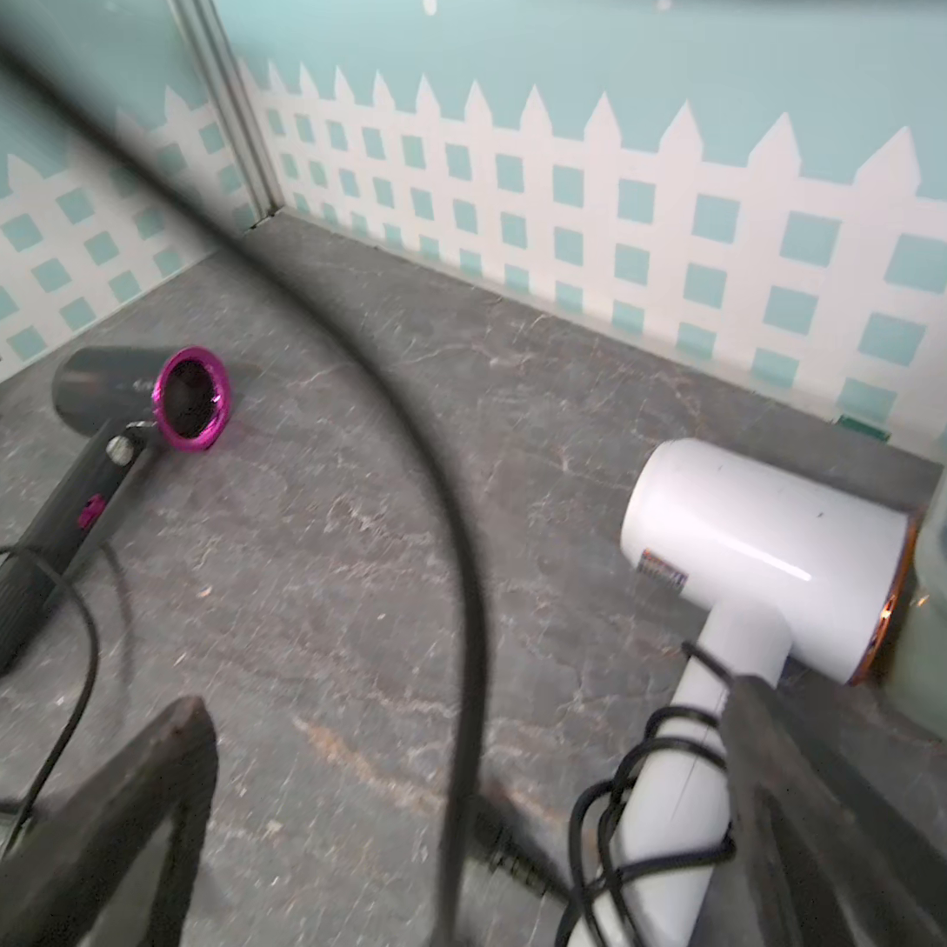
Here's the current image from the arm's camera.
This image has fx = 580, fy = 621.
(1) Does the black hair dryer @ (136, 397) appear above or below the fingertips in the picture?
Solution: Above
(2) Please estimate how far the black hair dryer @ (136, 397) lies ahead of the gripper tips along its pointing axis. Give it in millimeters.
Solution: 312 mm
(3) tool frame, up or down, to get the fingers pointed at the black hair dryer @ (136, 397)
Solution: Down
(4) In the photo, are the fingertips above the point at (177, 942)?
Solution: Yes
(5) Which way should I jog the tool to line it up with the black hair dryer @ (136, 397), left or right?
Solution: Left
